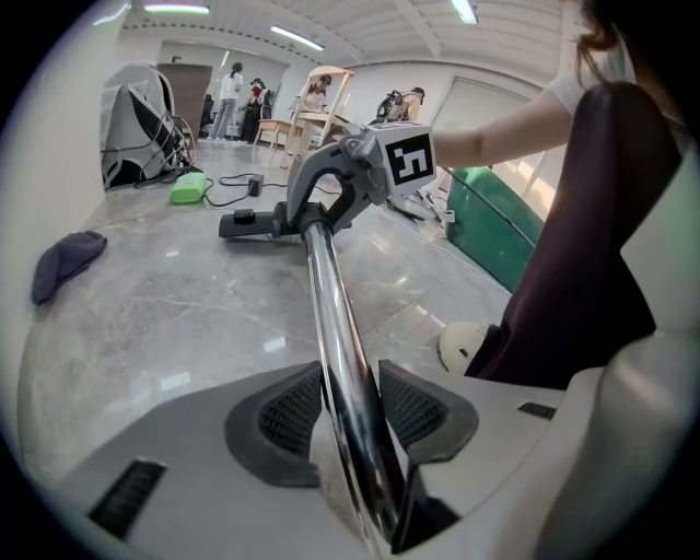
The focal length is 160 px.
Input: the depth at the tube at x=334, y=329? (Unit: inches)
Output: around 4.1 inches
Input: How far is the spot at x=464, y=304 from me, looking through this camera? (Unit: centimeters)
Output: around 44.1 centimeters
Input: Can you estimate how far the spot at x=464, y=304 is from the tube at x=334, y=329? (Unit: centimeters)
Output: around 49.3 centimeters
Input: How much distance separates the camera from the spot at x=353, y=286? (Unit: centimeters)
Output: around 30.3 centimeters
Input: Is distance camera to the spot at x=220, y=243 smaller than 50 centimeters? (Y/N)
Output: Y
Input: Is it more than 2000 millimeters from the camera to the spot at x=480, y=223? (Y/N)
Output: N
